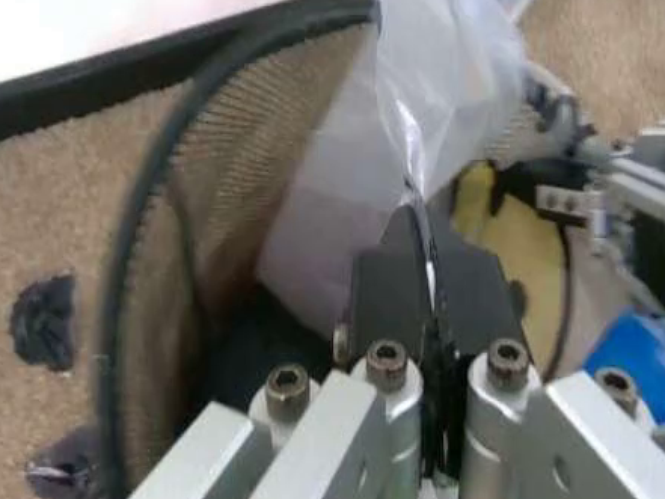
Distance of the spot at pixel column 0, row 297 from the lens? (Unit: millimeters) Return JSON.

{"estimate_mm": 418}

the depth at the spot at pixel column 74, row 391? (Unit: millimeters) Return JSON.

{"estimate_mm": 411}

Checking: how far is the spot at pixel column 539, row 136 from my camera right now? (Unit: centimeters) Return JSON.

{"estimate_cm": 22.9}

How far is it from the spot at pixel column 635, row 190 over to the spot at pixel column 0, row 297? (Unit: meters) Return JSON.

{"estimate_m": 0.455}

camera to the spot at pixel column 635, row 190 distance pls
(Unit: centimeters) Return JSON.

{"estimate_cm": 17.6}

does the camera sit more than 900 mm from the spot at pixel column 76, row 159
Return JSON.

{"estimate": false}

